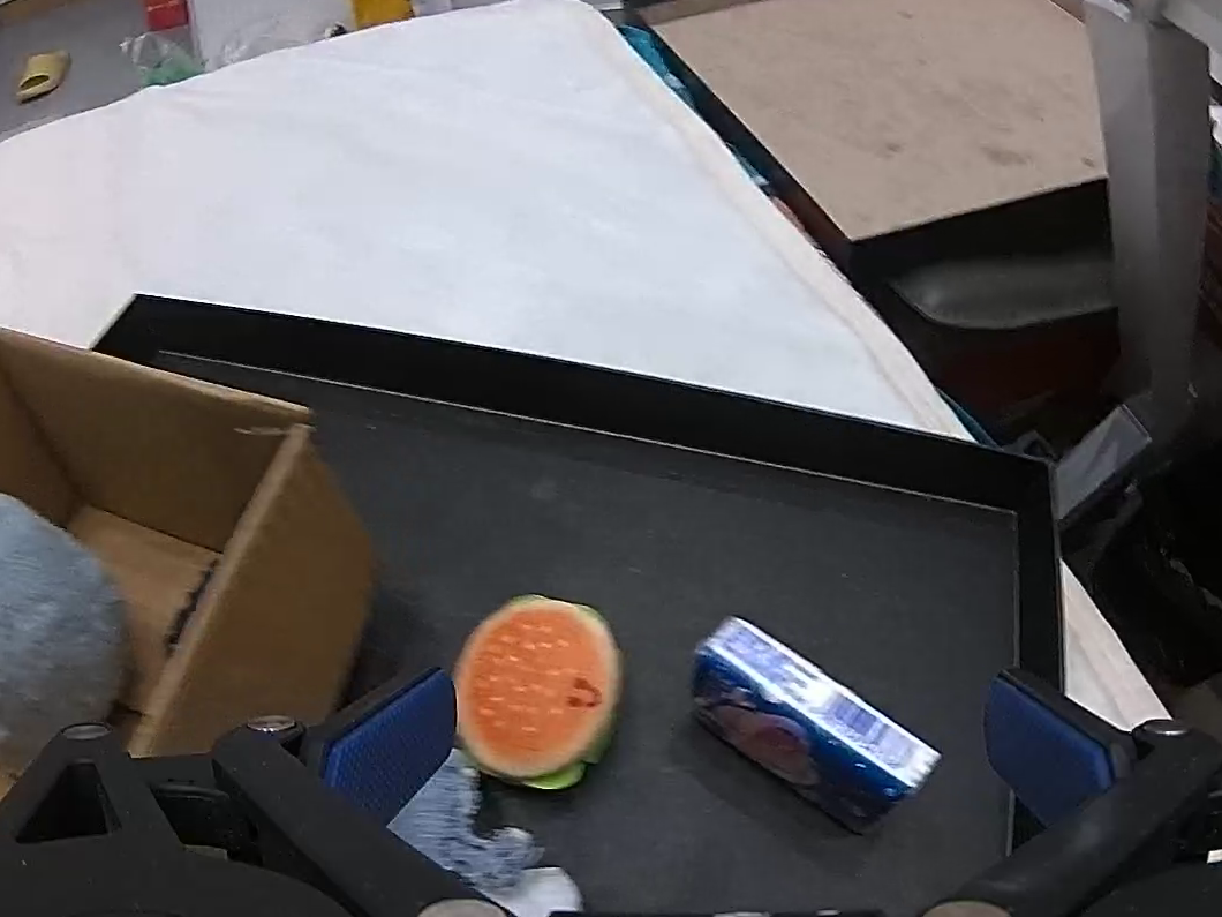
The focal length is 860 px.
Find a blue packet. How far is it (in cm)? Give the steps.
Position in the image: (809, 721)
Edge pixels: (696, 652), (906, 800)
Size in the image = sqrt((906 - 696)^2 + (800 - 652)^2) = 257 px
Physical size: about 7.3 cm
Depth = focal length * physical size / size in the image = 860 * 7.3 / 257 = 24.4 cm
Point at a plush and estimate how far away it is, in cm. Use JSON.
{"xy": [0, 619], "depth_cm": 17.4}
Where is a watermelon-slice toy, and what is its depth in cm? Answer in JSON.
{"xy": [538, 670], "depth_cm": 25.0}
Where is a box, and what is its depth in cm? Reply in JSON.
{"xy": [255, 540], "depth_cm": 18.9}
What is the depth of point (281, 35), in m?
1.276
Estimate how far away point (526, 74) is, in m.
0.538
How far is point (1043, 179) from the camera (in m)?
0.524
